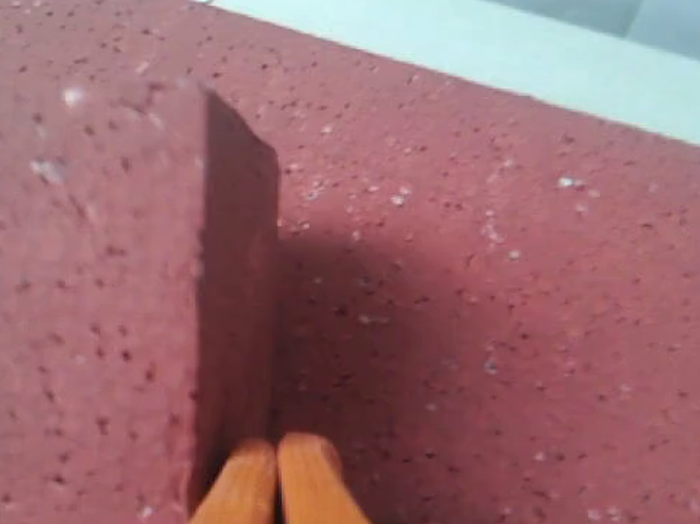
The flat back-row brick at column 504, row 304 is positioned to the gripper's right.
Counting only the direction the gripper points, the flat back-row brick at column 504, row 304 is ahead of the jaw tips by 5 cm.
